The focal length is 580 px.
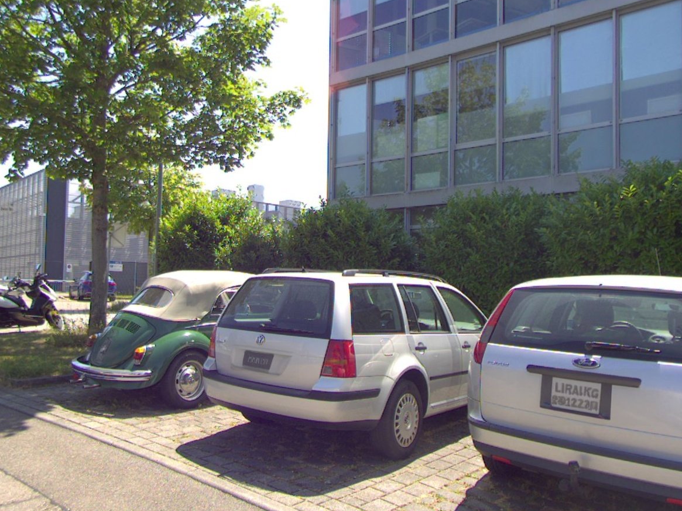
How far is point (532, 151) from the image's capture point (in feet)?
45.5

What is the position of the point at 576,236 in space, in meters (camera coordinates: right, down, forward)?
(3.47, -0.27, 9.12)

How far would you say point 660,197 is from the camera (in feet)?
28.0

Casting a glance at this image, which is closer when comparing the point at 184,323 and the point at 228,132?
the point at 184,323

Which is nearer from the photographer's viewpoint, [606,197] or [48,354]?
[48,354]

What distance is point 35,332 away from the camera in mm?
10239

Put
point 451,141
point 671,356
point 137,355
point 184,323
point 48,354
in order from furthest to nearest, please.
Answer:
point 451,141 → point 48,354 → point 184,323 → point 137,355 → point 671,356

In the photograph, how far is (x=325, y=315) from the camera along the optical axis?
4.35 m

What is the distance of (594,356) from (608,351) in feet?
0.26

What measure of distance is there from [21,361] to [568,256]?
796cm

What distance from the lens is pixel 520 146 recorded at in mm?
14178

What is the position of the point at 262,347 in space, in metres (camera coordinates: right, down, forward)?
(-0.62, 0.69, 4.45)

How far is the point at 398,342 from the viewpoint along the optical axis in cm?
488

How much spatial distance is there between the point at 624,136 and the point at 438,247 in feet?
16.2

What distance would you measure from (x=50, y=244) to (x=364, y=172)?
3410cm

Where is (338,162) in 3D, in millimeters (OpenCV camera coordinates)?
(-101, -2549, 16697)

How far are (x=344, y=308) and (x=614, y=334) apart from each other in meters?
1.82

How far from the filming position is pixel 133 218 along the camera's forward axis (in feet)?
63.5

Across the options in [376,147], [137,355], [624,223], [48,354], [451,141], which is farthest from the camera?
[376,147]

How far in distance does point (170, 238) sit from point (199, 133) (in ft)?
14.2

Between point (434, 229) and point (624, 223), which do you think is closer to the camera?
point (624, 223)

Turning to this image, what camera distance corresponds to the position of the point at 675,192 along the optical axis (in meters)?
8.50

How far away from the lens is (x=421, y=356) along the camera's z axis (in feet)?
17.2
